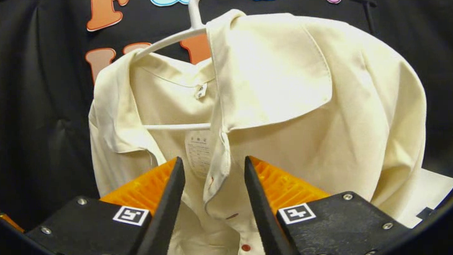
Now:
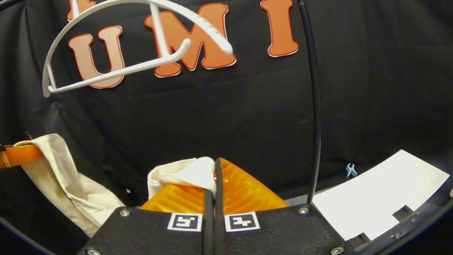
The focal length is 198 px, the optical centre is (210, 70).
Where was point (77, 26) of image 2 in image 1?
[99, 38]
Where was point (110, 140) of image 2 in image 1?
hidden
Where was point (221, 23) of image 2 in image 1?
hidden
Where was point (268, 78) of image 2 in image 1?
hidden
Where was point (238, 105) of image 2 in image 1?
hidden
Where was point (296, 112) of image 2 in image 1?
hidden
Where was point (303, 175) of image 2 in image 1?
hidden
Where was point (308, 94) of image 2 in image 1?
hidden
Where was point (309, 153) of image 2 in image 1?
hidden
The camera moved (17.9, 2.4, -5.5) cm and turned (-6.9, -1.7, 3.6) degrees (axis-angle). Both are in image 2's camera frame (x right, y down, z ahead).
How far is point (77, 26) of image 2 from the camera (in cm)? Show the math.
In image 1: (99, 38)
Lens distortion: too large to triangulate
Depth ≈ 78.4 cm
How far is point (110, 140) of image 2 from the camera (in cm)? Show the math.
In image 1: hidden, so can't triangulate
Depth ≈ 89.1 cm
